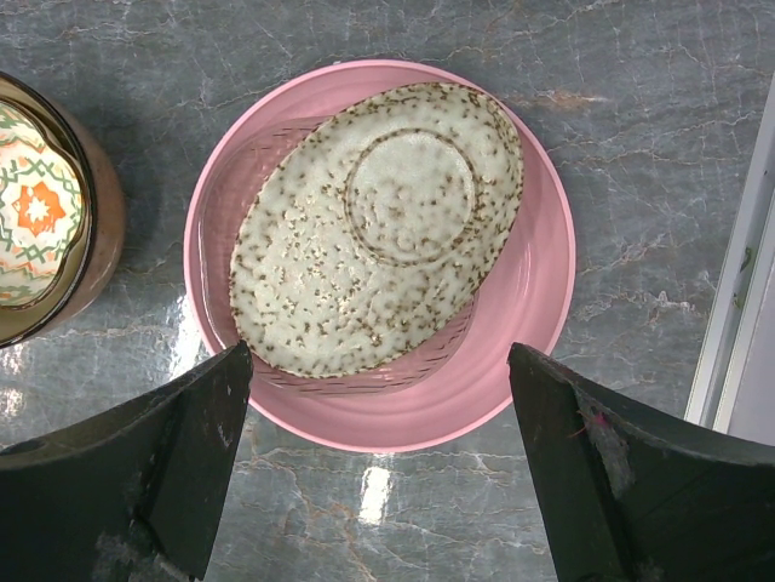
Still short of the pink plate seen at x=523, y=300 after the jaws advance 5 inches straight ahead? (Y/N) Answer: N
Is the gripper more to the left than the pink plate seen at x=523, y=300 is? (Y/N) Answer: Y
